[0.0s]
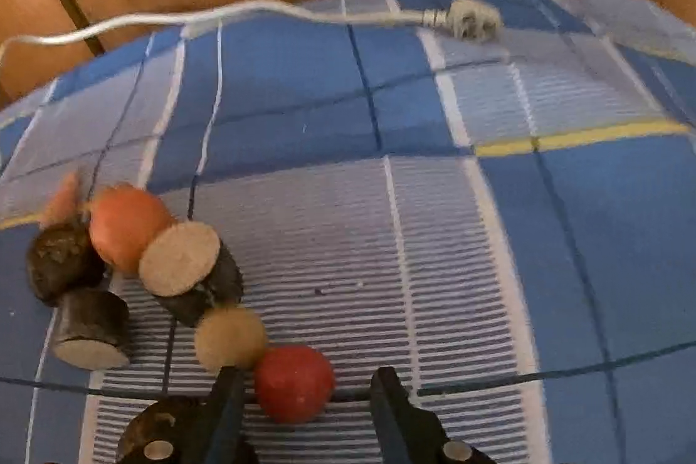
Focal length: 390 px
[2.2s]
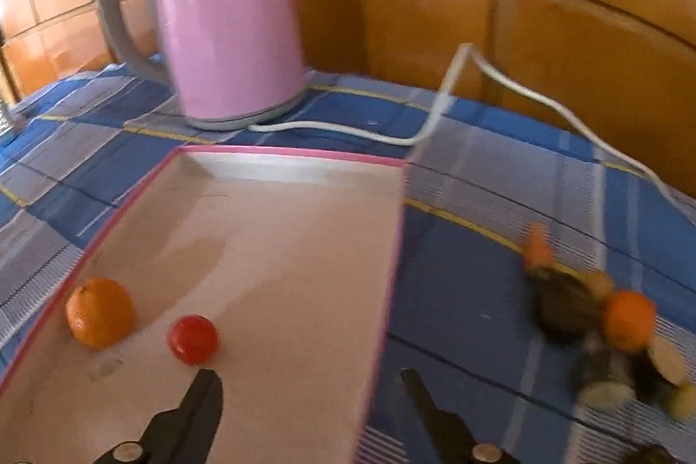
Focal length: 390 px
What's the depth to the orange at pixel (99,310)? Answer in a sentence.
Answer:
That's 0.182 m.
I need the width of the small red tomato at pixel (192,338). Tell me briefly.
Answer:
Around 0.026 m across.
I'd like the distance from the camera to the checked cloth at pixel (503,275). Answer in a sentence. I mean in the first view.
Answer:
Its depth is about 0.129 m.
